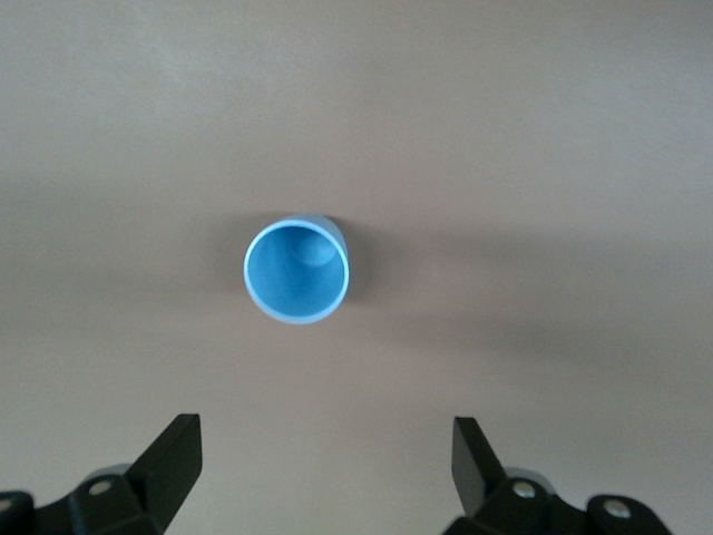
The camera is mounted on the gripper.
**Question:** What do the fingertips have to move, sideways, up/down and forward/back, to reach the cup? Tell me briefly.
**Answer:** Travel 1.9 inches left, 1.3 inches up and 10.0 inches forward.

